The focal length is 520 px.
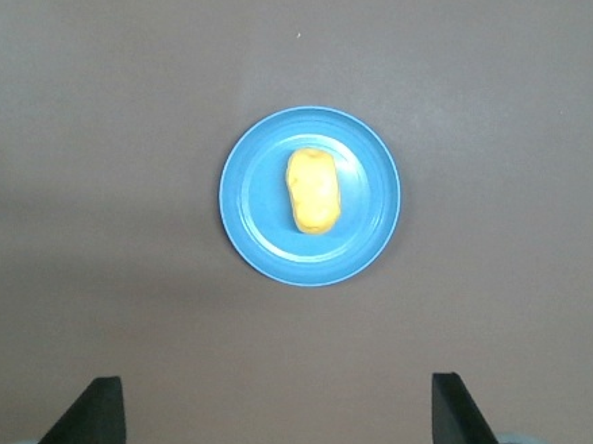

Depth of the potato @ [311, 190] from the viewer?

539 mm.

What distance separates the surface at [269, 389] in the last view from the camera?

Its depth is about 618 mm.

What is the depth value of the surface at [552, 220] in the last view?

I'd estimate 598 mm.

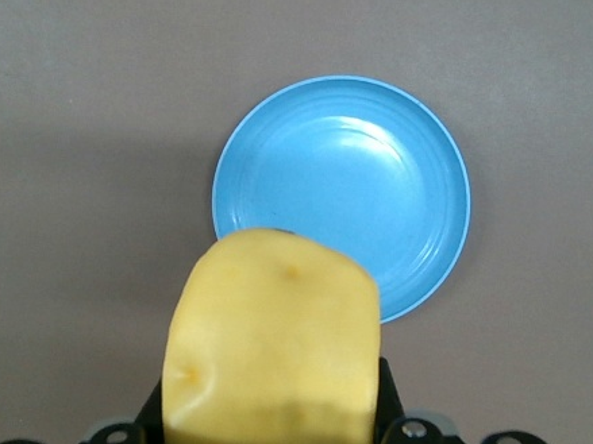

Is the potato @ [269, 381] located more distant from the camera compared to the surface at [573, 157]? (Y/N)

N

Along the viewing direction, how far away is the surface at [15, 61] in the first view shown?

It's about 566 mm away.

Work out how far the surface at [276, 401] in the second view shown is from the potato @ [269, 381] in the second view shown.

My estimate is 5 mm.

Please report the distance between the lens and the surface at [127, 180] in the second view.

I'd say 437 mm.

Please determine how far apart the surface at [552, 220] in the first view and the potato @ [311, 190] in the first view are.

Roughly 291 mm in a straight line.

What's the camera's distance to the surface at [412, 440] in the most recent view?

Approximately 113 mm.

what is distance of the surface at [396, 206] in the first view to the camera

Roughly 575 mm.

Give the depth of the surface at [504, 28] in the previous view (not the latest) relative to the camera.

The camera is 570 mm from the surface at [504, 28] in the previous view (not the latest).

